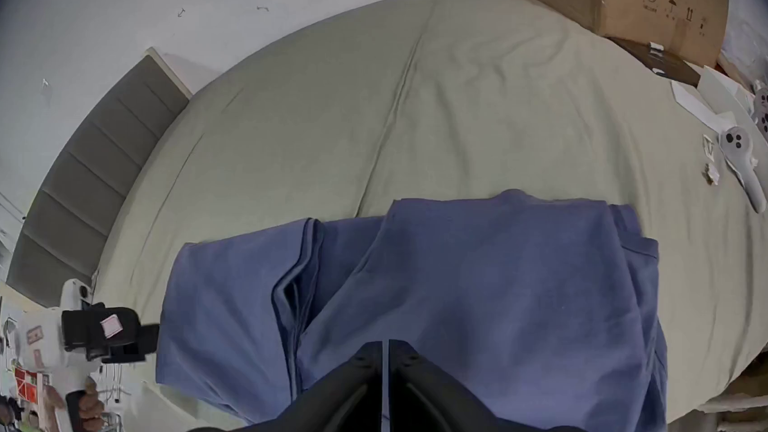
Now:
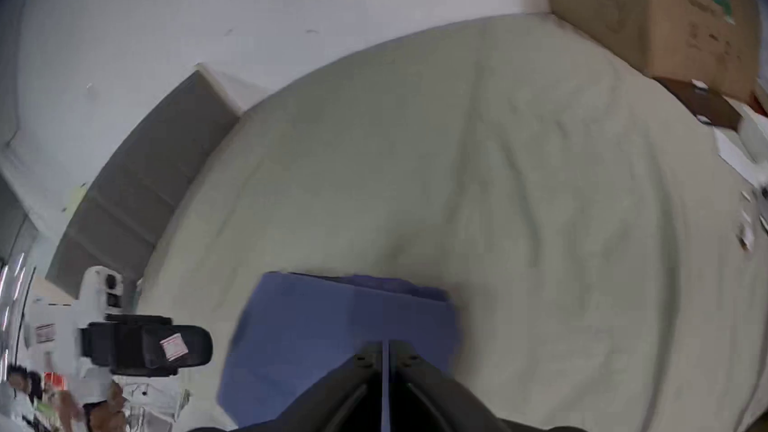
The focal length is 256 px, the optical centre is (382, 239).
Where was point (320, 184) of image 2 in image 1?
[252, 146]
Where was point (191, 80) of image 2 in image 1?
[141, 65]
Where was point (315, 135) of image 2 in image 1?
[254, 103]
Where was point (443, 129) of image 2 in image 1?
[376, 81]
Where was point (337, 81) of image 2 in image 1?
[282, 54]
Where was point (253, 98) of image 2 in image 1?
[203, 80]
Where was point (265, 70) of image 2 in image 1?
[214, 51]
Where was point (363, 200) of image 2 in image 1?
[290, 154]
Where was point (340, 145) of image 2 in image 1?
[275, 109]
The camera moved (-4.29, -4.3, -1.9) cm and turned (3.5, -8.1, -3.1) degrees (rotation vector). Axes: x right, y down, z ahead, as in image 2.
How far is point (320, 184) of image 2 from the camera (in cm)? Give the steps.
In image 1: (252, 146)
Lens distortion: too large to triangulate
Estimated depth ≈ 41.3 cm
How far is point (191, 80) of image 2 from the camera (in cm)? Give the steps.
In image 1: (141, 65)
Lens distortion: too large to triangulate
Estimated depth ≈ 82.9 cm
